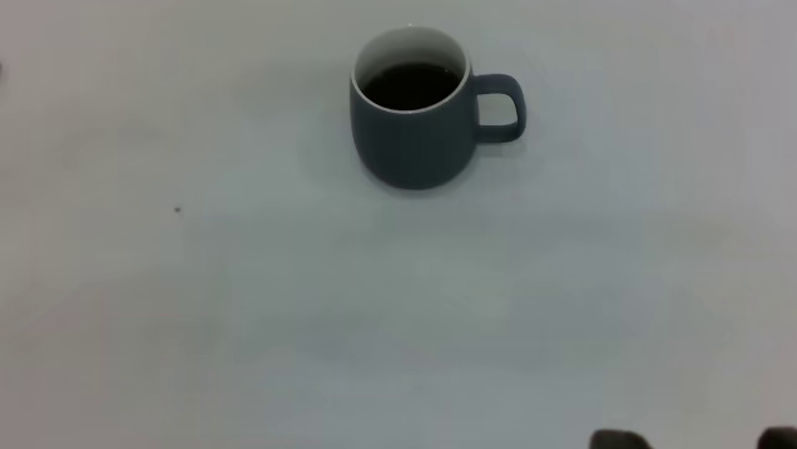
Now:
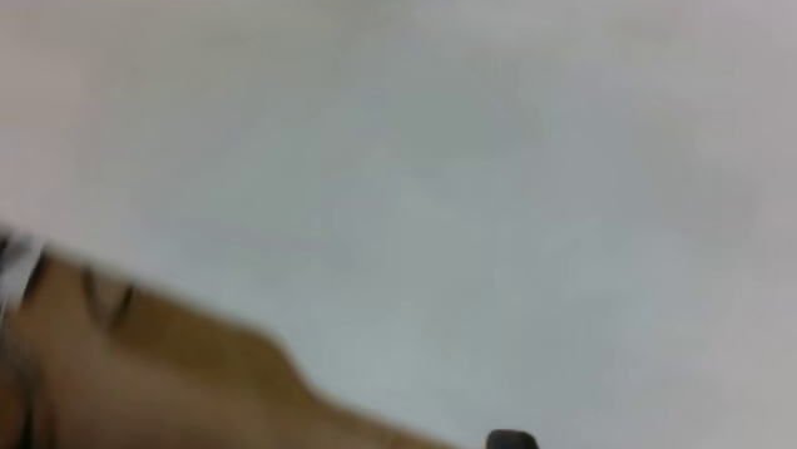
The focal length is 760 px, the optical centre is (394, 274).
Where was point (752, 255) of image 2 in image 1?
[636, 322]
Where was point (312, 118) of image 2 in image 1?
[198, 317]
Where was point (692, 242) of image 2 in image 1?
[580, 327]
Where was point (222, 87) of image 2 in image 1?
[104, 313]
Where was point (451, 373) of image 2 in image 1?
out of view
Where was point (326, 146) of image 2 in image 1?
[217, 338]
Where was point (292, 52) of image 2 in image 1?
[165, 263]
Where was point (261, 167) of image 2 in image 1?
[157, 376]
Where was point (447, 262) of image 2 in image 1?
[362, 412]
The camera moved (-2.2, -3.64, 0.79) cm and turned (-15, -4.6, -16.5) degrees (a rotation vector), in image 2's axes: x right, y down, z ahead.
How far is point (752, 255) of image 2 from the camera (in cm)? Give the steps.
In image 1: (636, 322)
Lens distortion: small
With the camera's turn undone = (636, 322) rotated by (15, 4.6, 16.5) degrees = (711, 201)
Shift in y = 201 - 255 = -54 px
Pixels from centre = 201 - 274 = -73 px
Depth = (focal length * move down - pixels from centre * move ahead) / shift = (760 * (-3.64) - (-73) * 0.79) / (-54) = (-2766.4 - (-57.67)) / (-54) = -2708.73 / (-54) = 50.2 cm
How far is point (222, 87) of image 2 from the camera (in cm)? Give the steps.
In image 1: (104, 313)
Lens distortion: small
With the camera's turn undone = (104, 313) rotated by (15, 4.6, 16.5) degrees = (192, 39)
Shift in y = 39 - 87 = -48 px
Pixels from centre = 39 - 274 = -235 px
Depth = (focal length * move down - pixels from centre * move ahead) / shift = (760 * (-3.64) - (-235) * 0.79) / (-48) = (-2766.4 - (-185.65)) / (-48) = -2580.75 / (-48) = 53.8 cm
